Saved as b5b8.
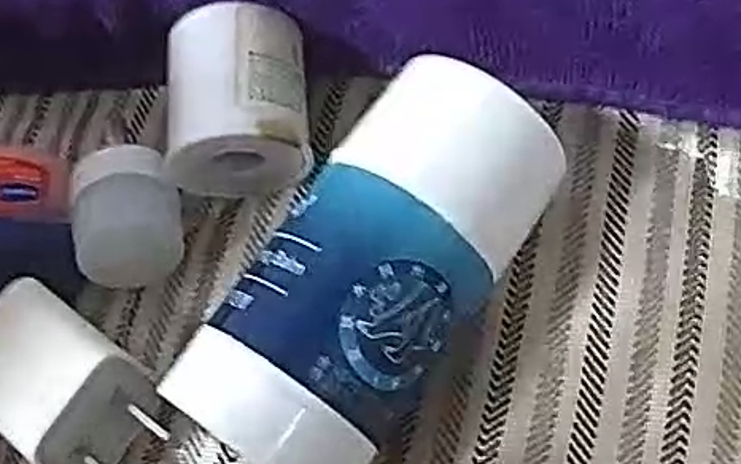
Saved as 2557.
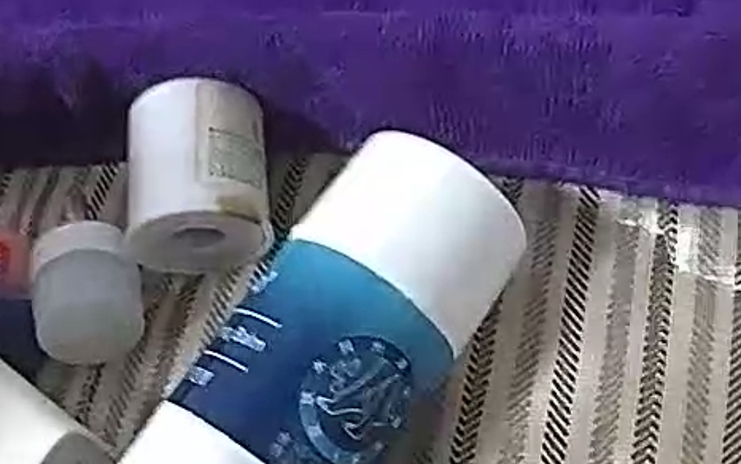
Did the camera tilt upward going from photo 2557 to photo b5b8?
no
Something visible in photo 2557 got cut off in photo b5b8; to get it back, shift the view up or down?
up
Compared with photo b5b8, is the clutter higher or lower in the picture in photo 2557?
lower
